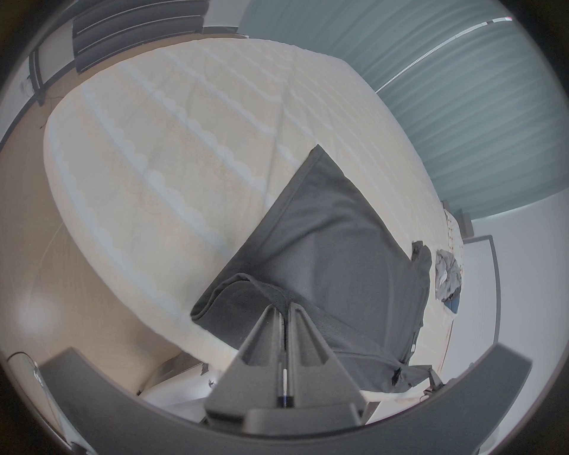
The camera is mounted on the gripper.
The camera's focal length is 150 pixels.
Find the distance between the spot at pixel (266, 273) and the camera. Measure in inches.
6.2 inches
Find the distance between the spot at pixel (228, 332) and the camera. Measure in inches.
4.8 inches
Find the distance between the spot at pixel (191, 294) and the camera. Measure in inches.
4.9 inches
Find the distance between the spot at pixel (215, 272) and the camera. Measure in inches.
5.4 inches
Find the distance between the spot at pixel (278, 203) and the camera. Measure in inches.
7.1 inches
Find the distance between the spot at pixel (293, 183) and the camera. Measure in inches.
7.7 inches
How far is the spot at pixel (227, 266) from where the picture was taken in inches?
5.5 inches
